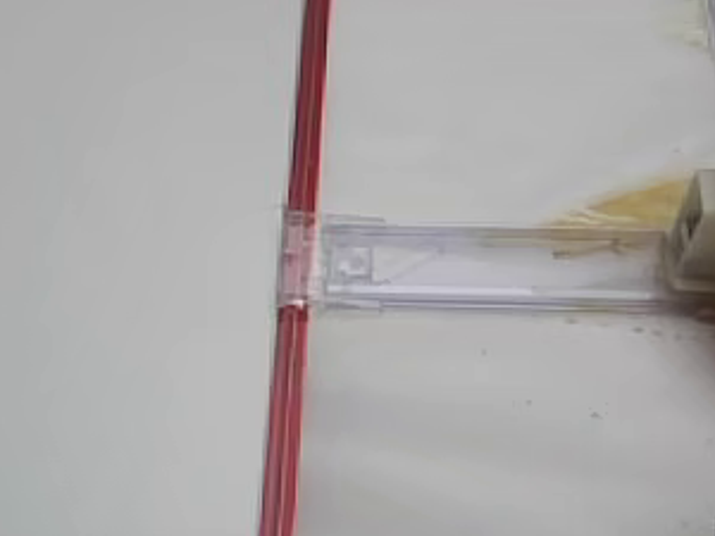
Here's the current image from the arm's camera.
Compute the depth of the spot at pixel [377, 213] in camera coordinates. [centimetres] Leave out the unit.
42.0

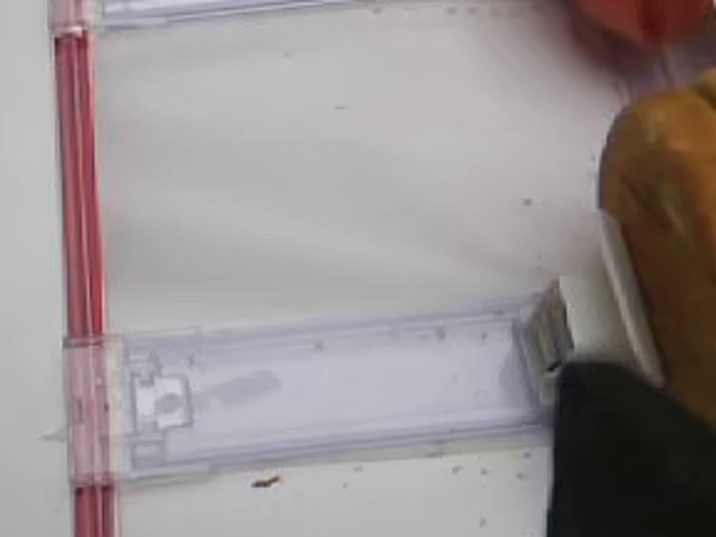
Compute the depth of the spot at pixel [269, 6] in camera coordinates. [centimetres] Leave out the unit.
36.8

